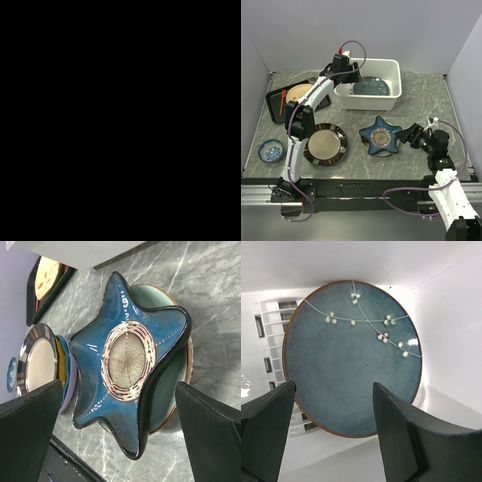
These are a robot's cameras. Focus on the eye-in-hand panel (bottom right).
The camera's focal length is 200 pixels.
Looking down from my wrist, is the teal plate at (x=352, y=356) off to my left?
No
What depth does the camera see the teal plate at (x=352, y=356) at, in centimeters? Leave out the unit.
28.3
